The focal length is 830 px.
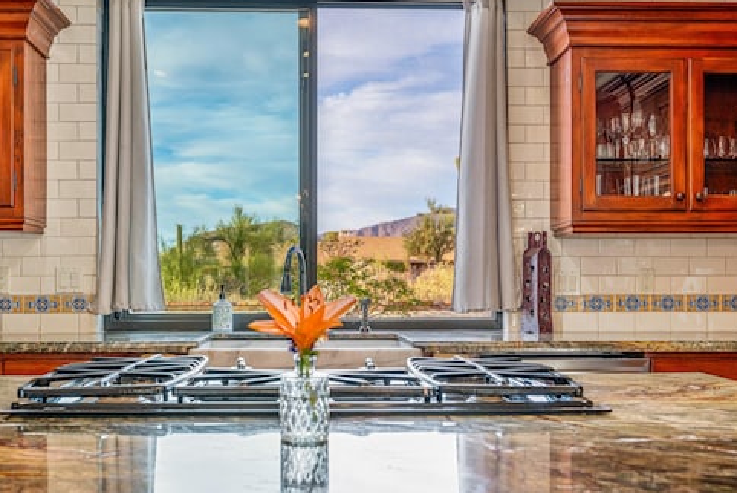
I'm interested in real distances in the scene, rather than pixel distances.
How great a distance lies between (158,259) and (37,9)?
1.15 meters

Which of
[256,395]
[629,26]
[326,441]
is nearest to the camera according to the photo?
[326,441]

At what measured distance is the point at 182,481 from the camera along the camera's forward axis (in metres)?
0.98

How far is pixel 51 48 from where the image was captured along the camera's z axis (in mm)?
3671

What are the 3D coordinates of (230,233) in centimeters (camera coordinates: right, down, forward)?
(-65, -6, 387)

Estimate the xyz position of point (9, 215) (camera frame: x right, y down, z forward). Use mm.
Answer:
(-1440, -126, 3283)

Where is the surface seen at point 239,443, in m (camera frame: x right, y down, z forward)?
(-0.19, 0.29, 1.21)

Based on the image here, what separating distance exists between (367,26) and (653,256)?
171cm

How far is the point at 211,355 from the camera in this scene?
317 centimetres

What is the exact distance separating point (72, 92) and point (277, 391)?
2.63m

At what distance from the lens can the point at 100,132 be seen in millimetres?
3770

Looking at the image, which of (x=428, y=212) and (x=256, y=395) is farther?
(x=428, y=212)

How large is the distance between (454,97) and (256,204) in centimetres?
107

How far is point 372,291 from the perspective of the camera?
155 inches

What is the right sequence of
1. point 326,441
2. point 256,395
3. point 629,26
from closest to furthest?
point 326,441, point 256,395, point 629,26

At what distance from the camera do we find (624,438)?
49.8 inches

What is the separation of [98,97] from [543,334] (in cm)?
225

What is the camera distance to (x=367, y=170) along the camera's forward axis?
395 centimetres

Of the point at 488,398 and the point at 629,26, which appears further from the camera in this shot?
the point at 629,26

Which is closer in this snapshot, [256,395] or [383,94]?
[256,395]

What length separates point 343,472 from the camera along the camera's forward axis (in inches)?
40.8

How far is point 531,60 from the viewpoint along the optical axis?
388cm

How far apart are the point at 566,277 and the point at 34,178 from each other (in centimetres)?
239
